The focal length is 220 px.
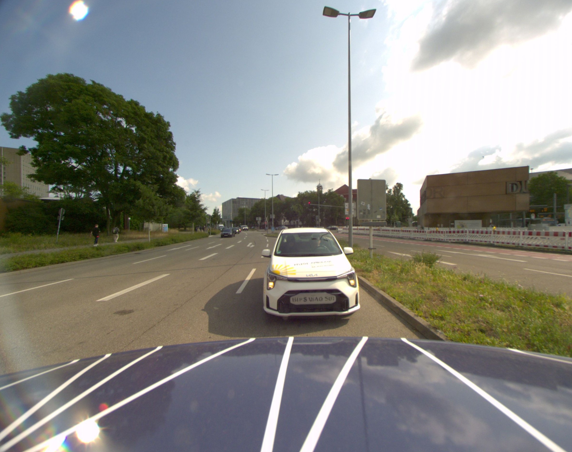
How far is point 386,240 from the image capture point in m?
22.4

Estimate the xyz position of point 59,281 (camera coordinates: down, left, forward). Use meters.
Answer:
(1.94, 7.91, 7.84)

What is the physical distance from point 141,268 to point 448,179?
31.2 m

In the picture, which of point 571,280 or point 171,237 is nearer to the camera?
point 571,280

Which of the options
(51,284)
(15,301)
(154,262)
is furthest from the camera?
(154,262)

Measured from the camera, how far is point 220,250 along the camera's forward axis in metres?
16.5

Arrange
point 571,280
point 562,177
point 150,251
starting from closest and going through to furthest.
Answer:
point 571,280 → point 150,251 → point 562,177

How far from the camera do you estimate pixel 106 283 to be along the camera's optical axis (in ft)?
24.1

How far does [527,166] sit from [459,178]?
5.74 meters

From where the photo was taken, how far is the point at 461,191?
82.2 ft

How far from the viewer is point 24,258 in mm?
9850

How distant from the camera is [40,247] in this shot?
1630 cm

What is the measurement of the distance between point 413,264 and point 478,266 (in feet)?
11.1

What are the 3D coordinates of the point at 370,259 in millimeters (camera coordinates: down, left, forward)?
(1323, -3401, 8637)

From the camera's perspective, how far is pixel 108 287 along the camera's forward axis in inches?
266

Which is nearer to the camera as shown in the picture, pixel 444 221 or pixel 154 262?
pixel 154 262

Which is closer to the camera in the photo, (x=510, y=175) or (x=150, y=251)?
(x=150, y=251)

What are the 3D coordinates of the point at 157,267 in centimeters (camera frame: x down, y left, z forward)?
(187, 580, 1003)

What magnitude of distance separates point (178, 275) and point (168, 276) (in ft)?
0.97

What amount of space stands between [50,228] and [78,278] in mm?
29305

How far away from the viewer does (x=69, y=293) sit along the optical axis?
6.32 meters

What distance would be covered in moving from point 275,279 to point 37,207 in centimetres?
3864

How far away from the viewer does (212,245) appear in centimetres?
2167
